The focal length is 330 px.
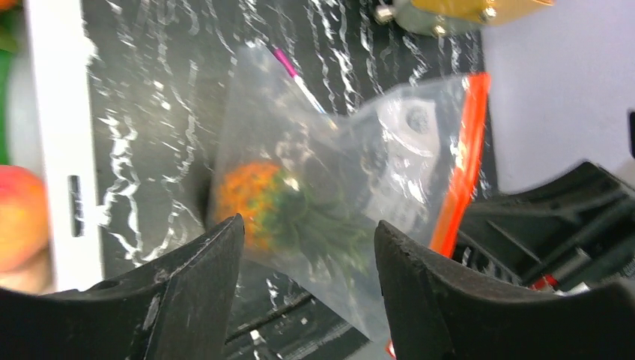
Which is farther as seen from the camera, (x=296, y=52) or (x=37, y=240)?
(x=296, y=52)

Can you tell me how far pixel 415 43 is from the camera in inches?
22.40

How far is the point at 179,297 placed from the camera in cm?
7.9

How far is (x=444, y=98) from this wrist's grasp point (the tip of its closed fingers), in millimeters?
135

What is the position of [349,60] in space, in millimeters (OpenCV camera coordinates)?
(57, -186, 489)

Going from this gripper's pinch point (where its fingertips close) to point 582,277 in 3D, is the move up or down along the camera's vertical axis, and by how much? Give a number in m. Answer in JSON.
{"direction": "down", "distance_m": 0.047}

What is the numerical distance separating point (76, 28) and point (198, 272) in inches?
7.33

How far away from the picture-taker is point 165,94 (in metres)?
0.351

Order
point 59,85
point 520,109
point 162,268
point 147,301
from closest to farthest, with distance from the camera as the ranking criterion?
point 147,301 → point 162,268 → point 59,85 → point 520,109

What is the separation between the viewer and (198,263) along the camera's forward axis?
0.302 ft

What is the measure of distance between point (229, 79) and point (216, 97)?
0.090 ft

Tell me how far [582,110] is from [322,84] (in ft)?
1.738

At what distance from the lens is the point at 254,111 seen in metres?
0.406

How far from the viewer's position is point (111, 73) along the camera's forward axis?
322 mm

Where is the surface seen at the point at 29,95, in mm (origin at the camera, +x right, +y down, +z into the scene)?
(-244, -76, 276)

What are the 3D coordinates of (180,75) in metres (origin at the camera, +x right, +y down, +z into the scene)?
(-0.147, -0.120, 0.358)

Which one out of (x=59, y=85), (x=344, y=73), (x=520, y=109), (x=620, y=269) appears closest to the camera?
(x=59, y=85)

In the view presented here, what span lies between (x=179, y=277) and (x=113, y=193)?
0.299m

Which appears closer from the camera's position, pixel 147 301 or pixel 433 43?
pixel 147 301

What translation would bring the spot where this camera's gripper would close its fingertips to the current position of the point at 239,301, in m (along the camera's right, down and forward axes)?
(-0.089, 0.129, 0.256)

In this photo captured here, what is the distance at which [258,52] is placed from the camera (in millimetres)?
408

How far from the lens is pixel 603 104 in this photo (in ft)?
1.929

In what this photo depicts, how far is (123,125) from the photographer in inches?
12.99

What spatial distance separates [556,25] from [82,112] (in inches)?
30.97

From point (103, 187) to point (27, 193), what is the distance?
0.300ft

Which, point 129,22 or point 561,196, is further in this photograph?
point 129,22

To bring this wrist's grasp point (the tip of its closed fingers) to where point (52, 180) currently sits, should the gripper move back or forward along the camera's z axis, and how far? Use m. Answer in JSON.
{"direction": "forward", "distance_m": 0.036}
